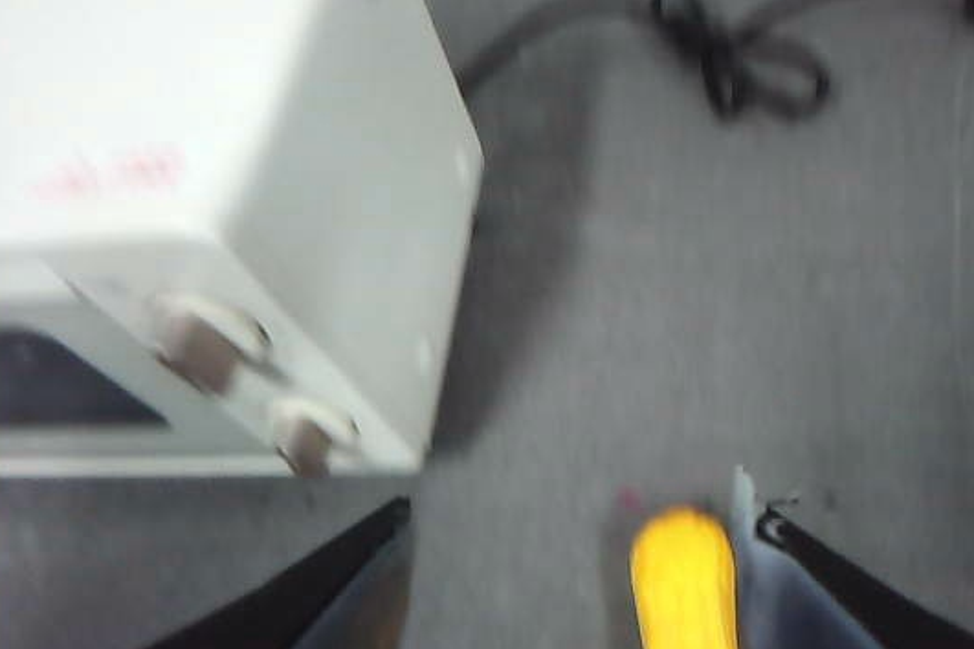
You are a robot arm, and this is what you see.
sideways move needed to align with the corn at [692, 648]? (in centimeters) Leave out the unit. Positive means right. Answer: +4.2
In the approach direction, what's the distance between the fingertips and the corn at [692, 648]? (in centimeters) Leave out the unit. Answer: 13.6
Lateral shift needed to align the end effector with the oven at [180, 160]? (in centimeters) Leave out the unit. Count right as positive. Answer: -12.1
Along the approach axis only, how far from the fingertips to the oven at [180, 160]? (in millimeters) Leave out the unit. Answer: 141
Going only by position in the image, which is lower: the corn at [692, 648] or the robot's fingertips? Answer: the corn at [692, 648]
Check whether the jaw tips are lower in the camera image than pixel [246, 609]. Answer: no
